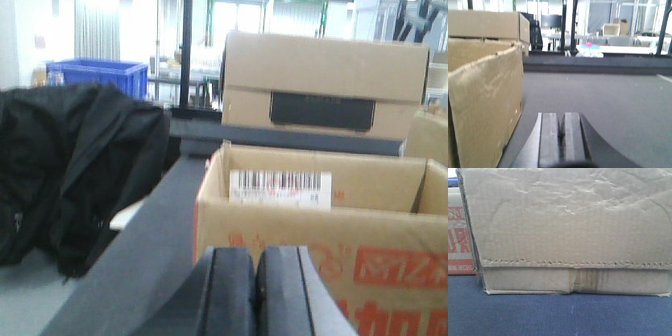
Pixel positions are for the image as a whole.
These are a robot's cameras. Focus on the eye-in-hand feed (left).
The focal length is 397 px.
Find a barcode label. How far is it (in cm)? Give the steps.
Position in the image: (280, 189)
Edge pixels: (230, 185), (331, 190)
Size in pixels = sqrt((331 - 230)^2 + (190 - 185)^2) = 101 px
Actual size: about 9.8 cm
Distance = focal length * actual size / size in pixels = 397 * 9.8 / 101 = 38.5 cm
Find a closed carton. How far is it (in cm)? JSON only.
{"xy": [322, 80], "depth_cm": 95.6}
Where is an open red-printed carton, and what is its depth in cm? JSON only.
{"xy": [419, 290], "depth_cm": 24.4}
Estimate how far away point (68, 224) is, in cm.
102.6
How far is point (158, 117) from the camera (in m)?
1.048
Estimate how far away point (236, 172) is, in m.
0.385
